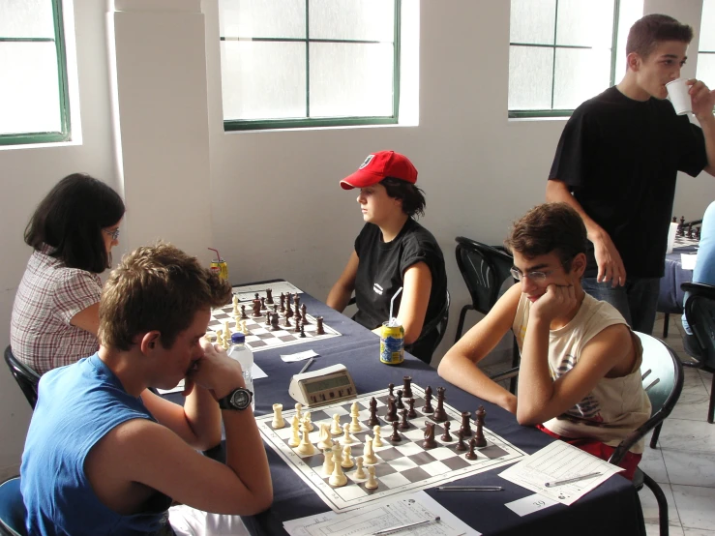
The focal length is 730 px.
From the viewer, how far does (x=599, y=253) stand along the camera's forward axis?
2.70 m

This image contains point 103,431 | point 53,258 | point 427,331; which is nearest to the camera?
point 103,431

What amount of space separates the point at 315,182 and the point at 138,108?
101 centimetres

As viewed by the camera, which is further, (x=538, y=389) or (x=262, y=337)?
(x=262, y=337)

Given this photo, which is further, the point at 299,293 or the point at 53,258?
the point at 299,293

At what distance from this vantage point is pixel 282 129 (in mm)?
3715

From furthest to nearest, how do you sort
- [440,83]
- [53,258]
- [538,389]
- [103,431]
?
[440,83]
[53,258]
[538,389]
[103,431]

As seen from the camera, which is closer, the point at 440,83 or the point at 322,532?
the point at 322,532

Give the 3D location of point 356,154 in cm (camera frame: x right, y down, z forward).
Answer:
(-1, -60, 384)

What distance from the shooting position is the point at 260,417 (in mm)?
1965

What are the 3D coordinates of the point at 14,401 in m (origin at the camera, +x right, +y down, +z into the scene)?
(-1.50, 0.58, 3.20)

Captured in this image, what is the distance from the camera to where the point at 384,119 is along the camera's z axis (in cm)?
401

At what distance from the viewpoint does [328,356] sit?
246 centimetres

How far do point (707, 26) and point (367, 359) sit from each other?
4449 millimetres

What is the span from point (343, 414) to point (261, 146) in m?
1.92

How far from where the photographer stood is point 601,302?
208 cm

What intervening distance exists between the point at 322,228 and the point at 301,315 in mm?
1034

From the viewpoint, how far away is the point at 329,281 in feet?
12.9

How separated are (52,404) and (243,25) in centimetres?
256

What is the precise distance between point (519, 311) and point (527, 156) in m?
2.37

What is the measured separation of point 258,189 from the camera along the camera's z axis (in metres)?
3.62

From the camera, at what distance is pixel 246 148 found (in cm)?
354

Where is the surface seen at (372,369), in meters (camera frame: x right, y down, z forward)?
(0.05, 0.32, 2.33)
